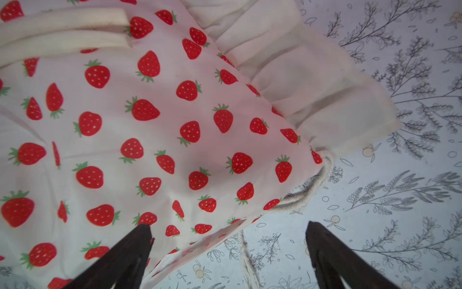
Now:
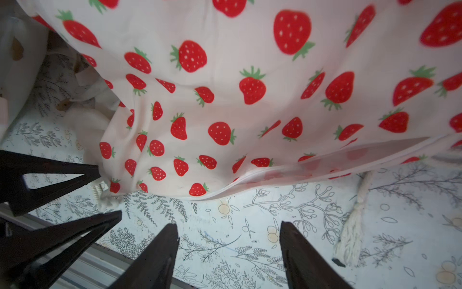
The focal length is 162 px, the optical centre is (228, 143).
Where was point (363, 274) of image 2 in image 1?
[266, 273]
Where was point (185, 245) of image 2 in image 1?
out of view
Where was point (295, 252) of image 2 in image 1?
on the gripper
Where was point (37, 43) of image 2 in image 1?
out of view
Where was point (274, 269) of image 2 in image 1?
out of view
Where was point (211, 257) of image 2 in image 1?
out of view
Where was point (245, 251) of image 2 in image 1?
out of view
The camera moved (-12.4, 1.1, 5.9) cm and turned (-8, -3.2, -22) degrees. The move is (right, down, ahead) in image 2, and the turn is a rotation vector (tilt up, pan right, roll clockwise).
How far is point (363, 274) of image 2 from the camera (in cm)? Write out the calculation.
In image 1: (266, 273)
Lens distortion: small, but non-square pixels can throw off triangulation
Depth by eye ≈ 15.3 cm
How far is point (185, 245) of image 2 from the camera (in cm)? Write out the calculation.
In image 1: out of view, so can't triangulate
Depth by eye ≈ 20.3 cm
